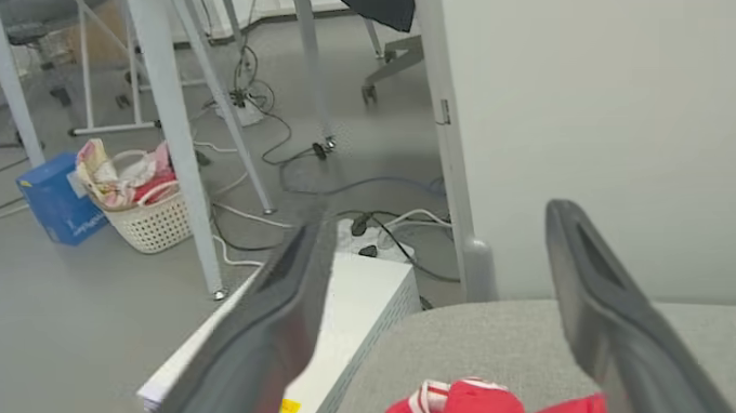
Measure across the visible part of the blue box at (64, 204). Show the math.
Real size ≈ 21.8 cm
Edges: (43, 164), (83, 240)
Apparent size = √((83 − 43)² + (240 − 164)²) = 86 px
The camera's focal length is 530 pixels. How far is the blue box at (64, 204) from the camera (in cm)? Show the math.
Depth = focal length × real size ÷ apparent size = 530 × 21.8 ÷ 86 = 134.3 cm
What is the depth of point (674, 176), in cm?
59.3
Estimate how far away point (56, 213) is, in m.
1.322
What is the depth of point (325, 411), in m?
0.643
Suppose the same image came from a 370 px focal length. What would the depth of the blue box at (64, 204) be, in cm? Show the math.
Depth = focal length × real size ÷ apparent size = 370 × 21.8 ÷ 86 = 93.8 cm
